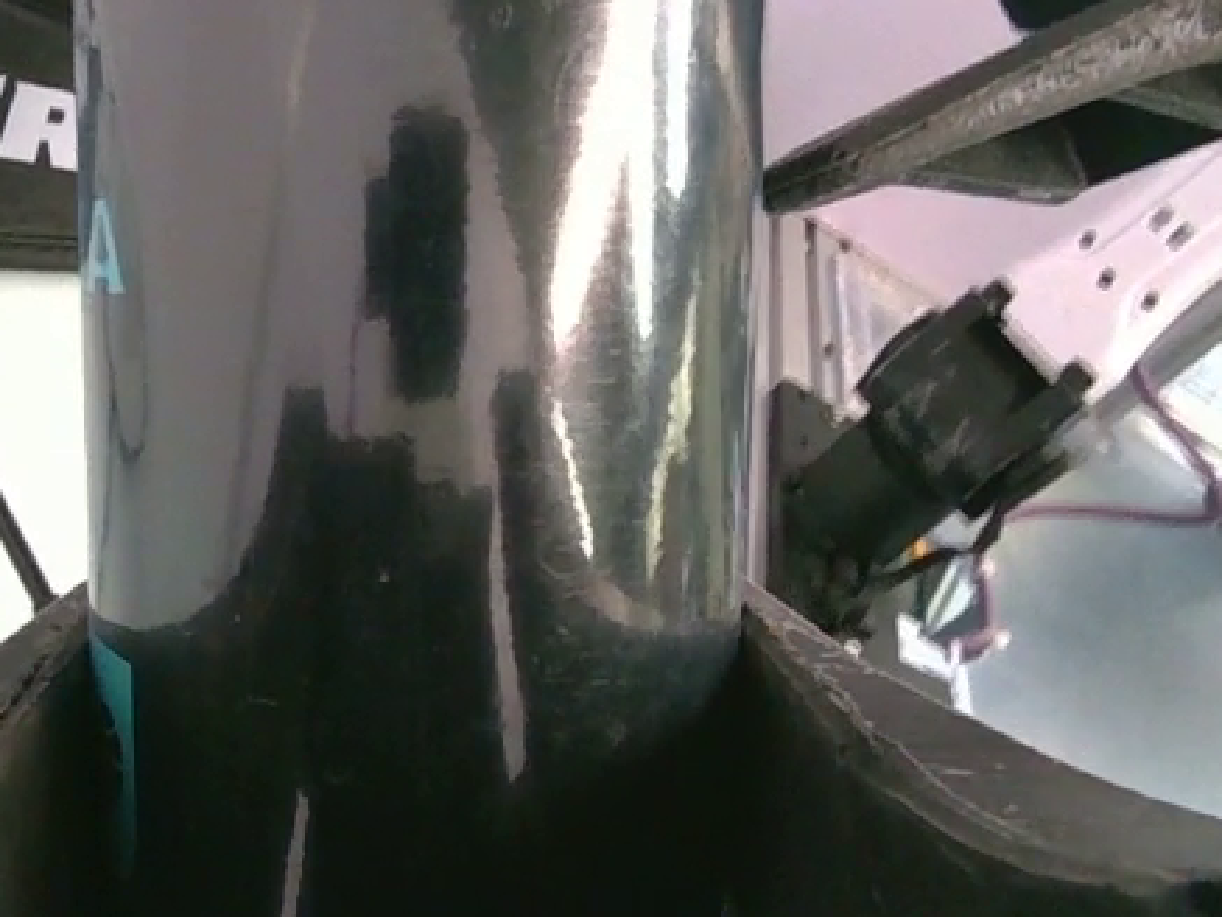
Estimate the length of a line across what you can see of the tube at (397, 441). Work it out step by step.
True span ≈ 5.5 cm
Opposite edges: (90, 441), (745, 441)
Span in pixels = 745 - 90 = 655 px
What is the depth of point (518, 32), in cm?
8.5
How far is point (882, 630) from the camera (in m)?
0.578
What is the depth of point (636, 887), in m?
0.099
